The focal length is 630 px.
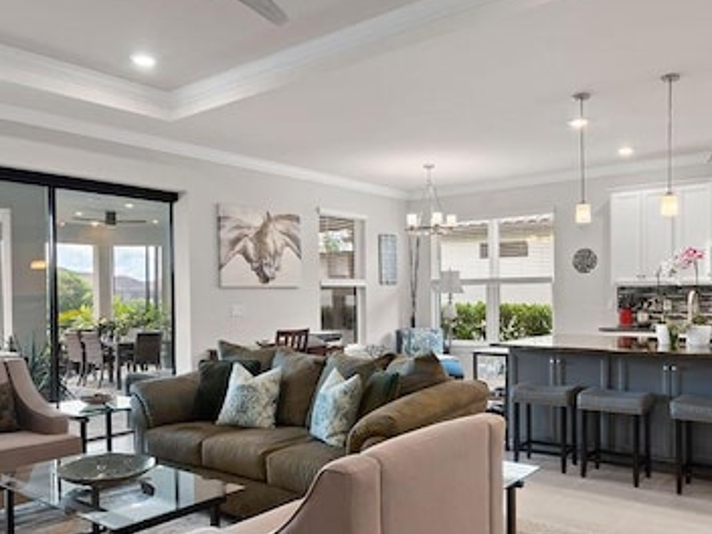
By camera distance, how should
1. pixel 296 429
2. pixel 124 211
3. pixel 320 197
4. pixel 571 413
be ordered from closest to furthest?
pixel 296 429 < pixel 571 413 < pixel 124 211 < pixel 320 197

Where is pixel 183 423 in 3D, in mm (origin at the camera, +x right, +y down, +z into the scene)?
(-1136, 1044, 4172)

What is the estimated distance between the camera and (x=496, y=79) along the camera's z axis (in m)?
4.40

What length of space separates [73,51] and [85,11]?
2.34 feet

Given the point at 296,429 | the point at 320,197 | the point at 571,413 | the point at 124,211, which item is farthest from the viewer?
the point at 320,197

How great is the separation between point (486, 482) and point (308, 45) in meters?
3.15

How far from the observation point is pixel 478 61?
4048 millimetres

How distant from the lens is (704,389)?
418 centimetres

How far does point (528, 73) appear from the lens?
4274mm

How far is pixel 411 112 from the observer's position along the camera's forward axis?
205 inches

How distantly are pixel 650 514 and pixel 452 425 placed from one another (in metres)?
2.49

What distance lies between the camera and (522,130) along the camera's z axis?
578cm

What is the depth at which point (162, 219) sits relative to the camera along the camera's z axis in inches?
258

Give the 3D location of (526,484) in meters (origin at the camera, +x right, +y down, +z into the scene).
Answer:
(1.20, 1.52, 4.26)

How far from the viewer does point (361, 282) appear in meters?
8.39

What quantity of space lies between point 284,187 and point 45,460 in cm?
424

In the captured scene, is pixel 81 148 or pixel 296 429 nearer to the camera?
pixel 296 429

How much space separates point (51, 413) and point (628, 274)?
582cm

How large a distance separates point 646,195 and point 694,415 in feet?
11.8

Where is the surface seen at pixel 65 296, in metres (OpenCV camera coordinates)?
(-2.61, 0.28, 5.84)

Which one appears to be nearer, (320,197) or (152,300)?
(152,300)

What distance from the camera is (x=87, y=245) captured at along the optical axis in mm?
6080

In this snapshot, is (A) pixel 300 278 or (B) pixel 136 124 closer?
(B) pixel 136 124
